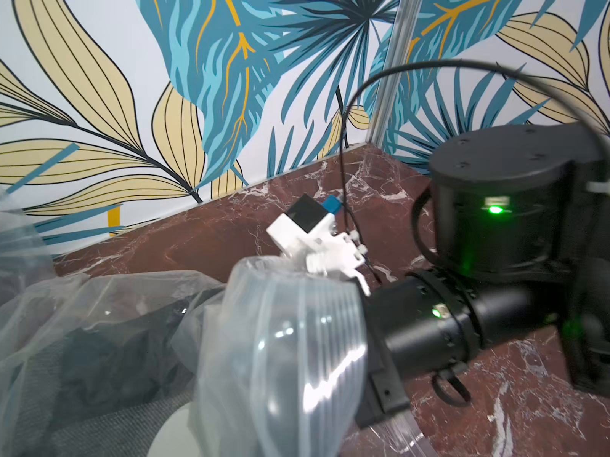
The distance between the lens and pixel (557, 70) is 0.45 m.
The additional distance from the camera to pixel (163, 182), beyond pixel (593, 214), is 0.35 m.
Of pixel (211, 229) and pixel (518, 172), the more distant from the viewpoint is pixel (211, 229).
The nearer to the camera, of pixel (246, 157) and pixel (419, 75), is pixel (246, 157).
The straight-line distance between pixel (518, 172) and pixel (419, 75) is 0.64 m.
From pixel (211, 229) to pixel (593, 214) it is 0.45 m.
